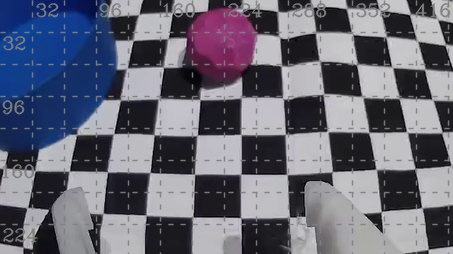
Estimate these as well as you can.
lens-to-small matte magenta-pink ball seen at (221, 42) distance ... 0.196 metres.
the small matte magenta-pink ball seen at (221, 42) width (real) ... 0.032 metres.
